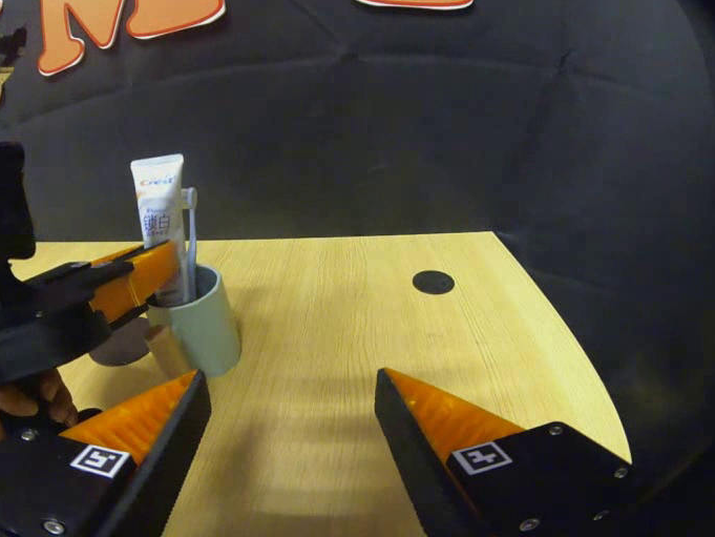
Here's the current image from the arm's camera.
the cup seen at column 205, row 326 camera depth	0.251 meters
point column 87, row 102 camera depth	0.334 meters
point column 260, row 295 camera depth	0.398 meters
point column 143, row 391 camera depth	0.254 meters
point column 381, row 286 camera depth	0.413 meters
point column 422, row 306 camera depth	0.374 meters
